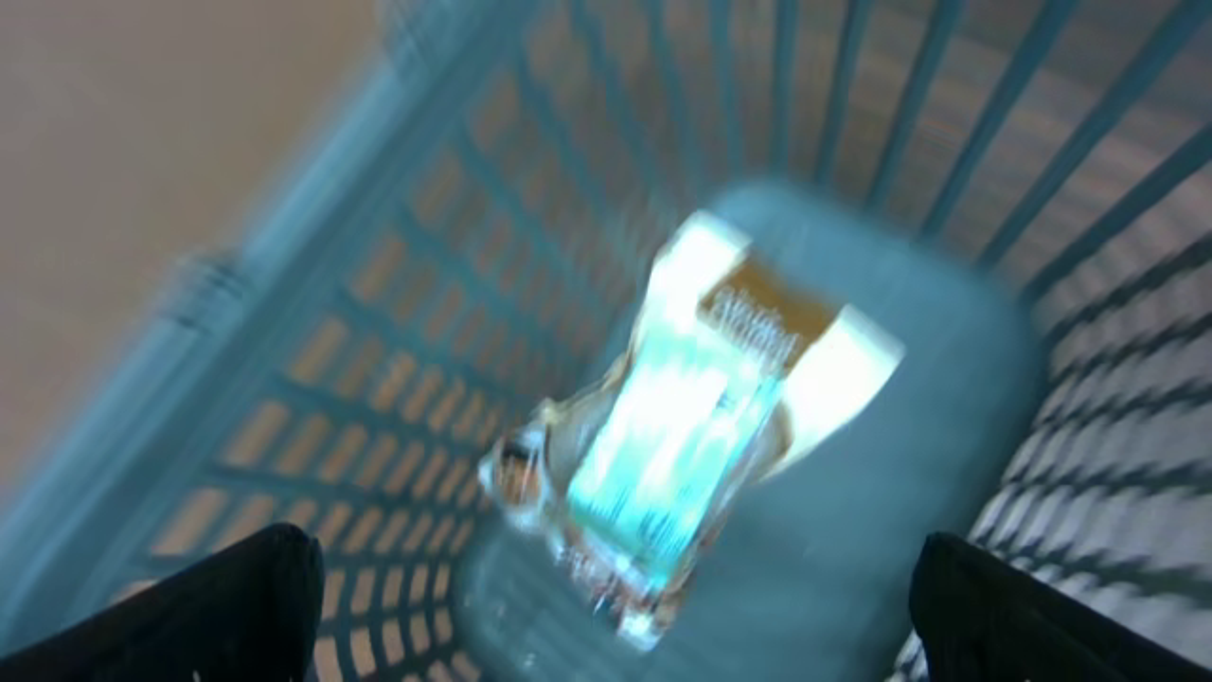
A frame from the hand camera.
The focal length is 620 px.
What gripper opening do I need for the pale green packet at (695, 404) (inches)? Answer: roughly 2.8 inches
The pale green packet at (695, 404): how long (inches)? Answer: roughly 5.1 inches
